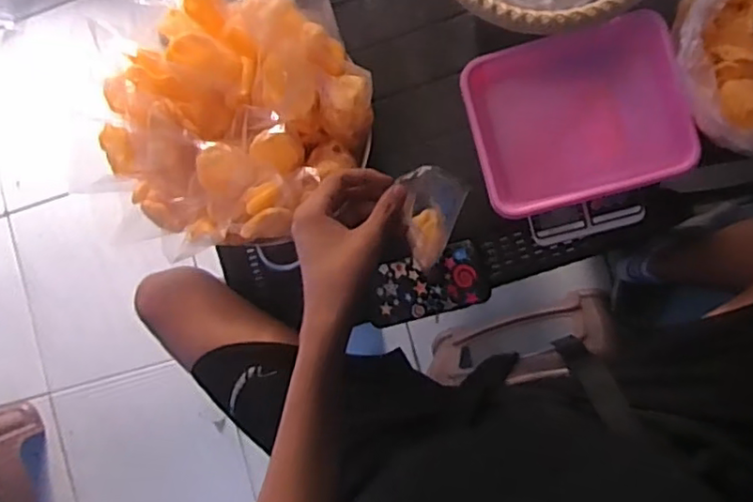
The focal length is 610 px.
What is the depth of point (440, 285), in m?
0.731
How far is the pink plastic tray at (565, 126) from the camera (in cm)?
67.0
